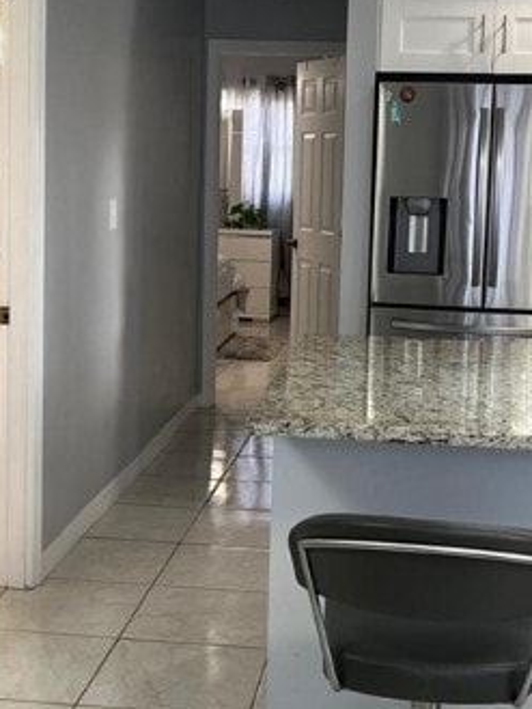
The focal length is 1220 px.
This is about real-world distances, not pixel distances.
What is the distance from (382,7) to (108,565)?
248 cm

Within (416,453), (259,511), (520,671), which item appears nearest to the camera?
(520,671)

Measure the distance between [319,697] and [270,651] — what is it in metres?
0.16

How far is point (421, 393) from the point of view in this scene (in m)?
2.78

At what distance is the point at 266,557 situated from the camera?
4623 millimetres

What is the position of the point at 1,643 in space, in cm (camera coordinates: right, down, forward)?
(-80, 87, 381)

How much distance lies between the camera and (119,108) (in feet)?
16.5

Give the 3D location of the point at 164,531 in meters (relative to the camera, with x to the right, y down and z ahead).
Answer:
(-0.40, 0.70, 4.93)

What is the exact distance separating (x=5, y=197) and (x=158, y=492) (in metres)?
1.88

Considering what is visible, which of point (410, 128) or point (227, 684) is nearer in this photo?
point (227, 684)

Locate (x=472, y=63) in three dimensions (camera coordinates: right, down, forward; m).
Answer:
(0.85, -1.19, 4.92)

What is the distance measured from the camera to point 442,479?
9.28 ft

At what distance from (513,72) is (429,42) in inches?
14.4

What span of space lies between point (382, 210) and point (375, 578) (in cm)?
302

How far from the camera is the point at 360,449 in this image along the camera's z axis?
2.84 metres

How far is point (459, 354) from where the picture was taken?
339 centimetres

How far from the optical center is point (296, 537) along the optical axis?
7.29 feet

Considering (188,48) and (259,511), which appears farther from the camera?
(188,48)

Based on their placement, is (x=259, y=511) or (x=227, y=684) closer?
(x=227, y=684)

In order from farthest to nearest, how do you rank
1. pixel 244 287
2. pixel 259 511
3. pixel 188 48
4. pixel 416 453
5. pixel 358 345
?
1. pixel 244 287
2. pixel 188 48
3. pixel 259 511
4. pixel 358 345
5. pixel 416 453

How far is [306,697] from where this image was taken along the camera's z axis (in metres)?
2.97

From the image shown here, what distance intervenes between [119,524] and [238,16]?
326 cm

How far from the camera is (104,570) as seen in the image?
4.48 m
